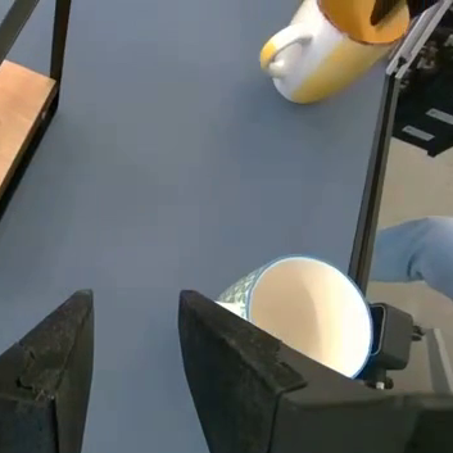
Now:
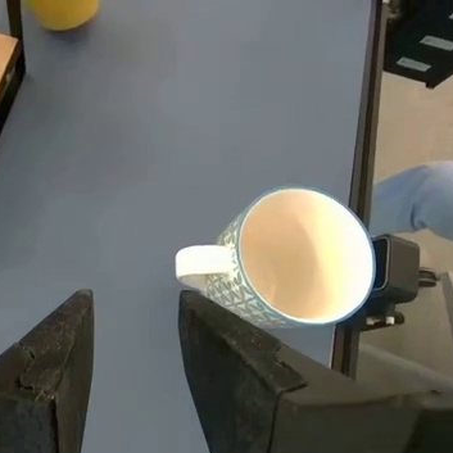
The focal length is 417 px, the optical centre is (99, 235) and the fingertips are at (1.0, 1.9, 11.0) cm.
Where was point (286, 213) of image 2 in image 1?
[294, 279]
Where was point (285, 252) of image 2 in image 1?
[291, 313]
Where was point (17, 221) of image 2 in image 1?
[35, 252]
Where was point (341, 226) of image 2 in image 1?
[343, 294]
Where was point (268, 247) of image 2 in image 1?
[276, 307]
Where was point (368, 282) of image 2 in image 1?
[366, 348]
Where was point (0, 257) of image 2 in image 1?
[17, 285]
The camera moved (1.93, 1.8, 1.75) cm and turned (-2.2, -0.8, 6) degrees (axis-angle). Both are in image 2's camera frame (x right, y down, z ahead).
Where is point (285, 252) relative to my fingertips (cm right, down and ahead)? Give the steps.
In image 1: (291, 313)
Lens distortion: small
Without the rotation = (291, 313) rotated by (2.2, 0.8, -6) degrees = (303, 276)
Shift in y = 276 − 252 = 24 px
Pixels from centre = 276 − 235 = 41 px
Depth = (focal length × move down − pixels from centre × move ahead) / shift = (417 × 1.8 − 41 × 1.75) / 24 = (750.6 − 71.75) / 24 = 678.85 / 24 = 28.3 cm
Right of the camera = (x − centre x) × depth / focal length = (285 − 99) × 28.3 / 417 = 12.6 cm
Down from the camera = (y − centre y) × depth / focal length = (252 − 235) × 28.3 / 417 = 1.2 cm
Offset = (right, down, depth) − fingertips = (12.6, 1.2, 28.3) − (1.0, 1.9, 11.0) = (11.6, -0.7, 17.3) cm
Between the fingers? no
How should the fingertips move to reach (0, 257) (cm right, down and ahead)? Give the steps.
In image 1: (17, 285)
Lens distortion: small
Without the rotation = (17, 285) rotated by (2.2, 0.8, -6) degrees = (28, 277)
Shift in x = 28 − 0 = 28 px
Pixels from centre = 28 − 99 = -71 px
Depth = (focal length × move right − pixels from centre × move ahead) / shift = (417 × 1.93 − (-71) × 1.75) / 28 = (804.81 − (-124.25)) / 28 = 929.06 / 28 = 33.2 cm
Right of the camera = (x − centre x) × depth / focal length = (0 − 99) × 33.2 / 417 = -7.9 cm
Down from the camera = (y − centre y) × depth / focal length = (257 − 235) × 33.2 / 417 = 1.8 cm
Offset = (right, down, depth) − fingertips = (-7.9, 1.8, 33.2) − (1.0, 1.9, 11.0) = (-8.9, -0.1, 22.2) cm
Between the fingers? no
